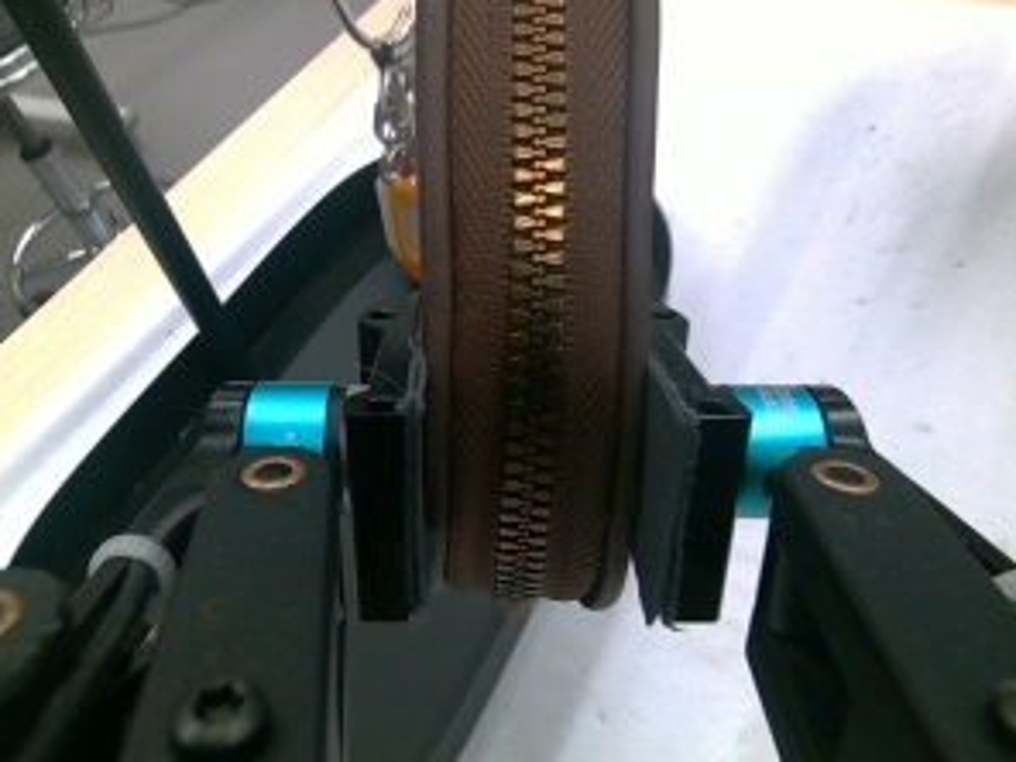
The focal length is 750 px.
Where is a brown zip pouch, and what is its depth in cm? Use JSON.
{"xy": [530, 262], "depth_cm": 8.6}
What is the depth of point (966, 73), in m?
0.347
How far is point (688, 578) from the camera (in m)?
0.080
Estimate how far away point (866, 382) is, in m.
0.258
